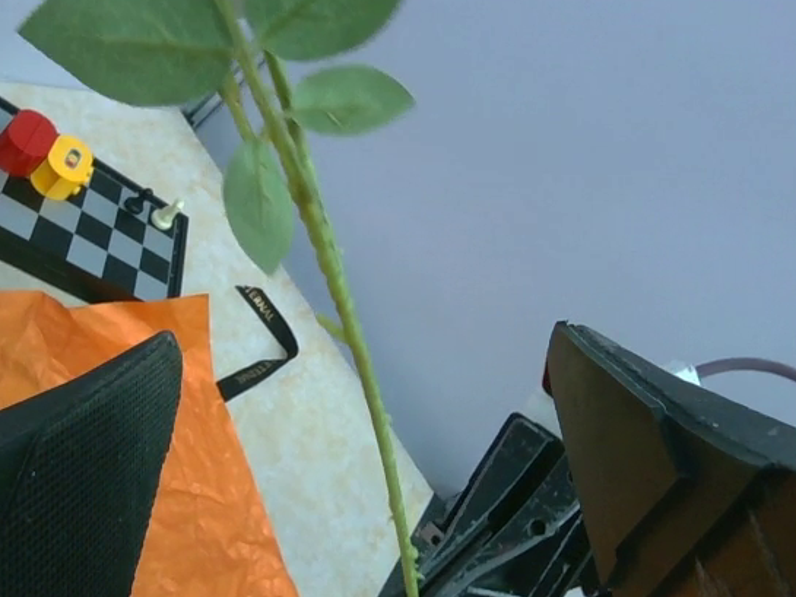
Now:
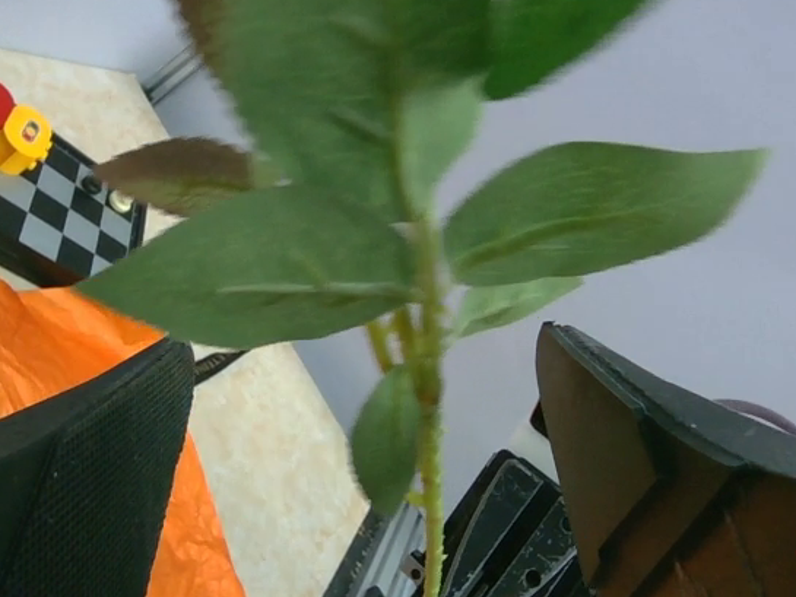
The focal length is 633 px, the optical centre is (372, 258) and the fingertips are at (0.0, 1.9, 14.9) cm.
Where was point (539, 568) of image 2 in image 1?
[544, 518]
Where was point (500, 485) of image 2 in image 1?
[508, 442]
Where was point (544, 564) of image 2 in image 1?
[549, 514]
